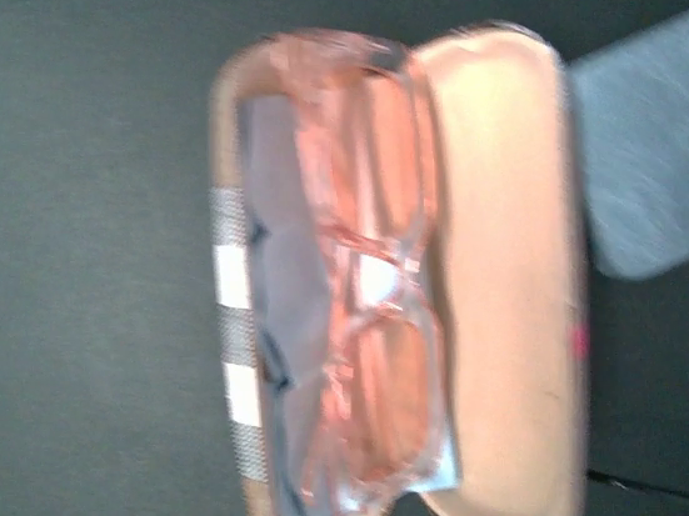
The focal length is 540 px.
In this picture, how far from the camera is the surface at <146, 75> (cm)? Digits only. 18.8
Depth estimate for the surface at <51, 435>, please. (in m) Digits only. 0.199
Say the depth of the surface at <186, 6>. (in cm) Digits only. 18.6
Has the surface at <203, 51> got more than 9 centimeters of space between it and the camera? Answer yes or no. Yes
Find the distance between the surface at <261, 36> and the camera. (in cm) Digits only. 18.6
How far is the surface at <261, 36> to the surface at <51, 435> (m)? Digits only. 0.162
